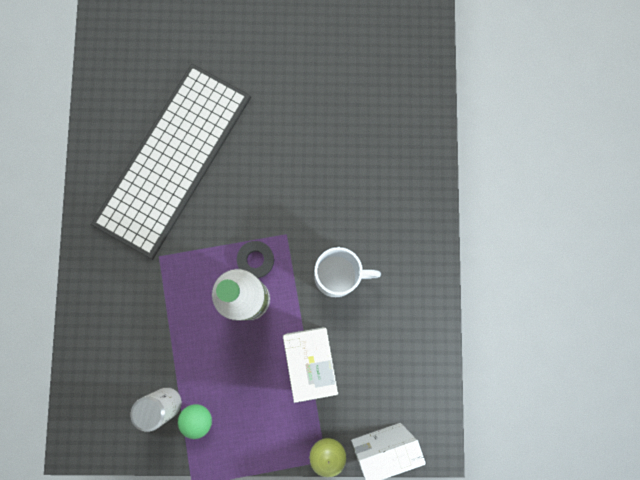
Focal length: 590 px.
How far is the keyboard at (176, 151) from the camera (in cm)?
110.3
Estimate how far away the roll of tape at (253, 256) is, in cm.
106.5
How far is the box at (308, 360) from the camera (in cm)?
88.9
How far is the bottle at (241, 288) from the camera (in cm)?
87.9
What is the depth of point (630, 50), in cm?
197.6
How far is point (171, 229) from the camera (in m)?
1.10
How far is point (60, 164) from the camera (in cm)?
187.9
